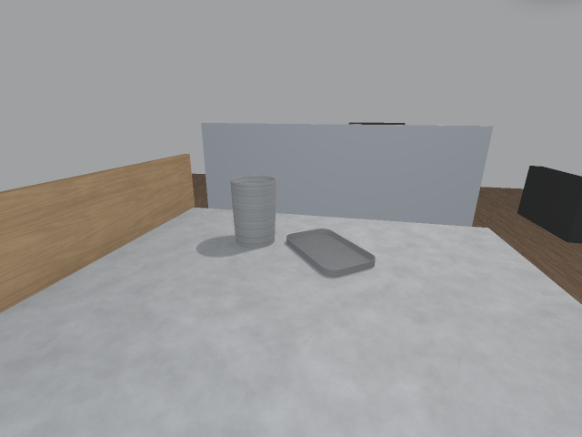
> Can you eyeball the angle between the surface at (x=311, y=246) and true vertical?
90°.
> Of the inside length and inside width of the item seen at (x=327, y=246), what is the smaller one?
16 cm.
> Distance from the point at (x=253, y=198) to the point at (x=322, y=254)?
26 cm.
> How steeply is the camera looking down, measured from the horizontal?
19°.
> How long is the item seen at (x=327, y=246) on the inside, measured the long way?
26 cm.
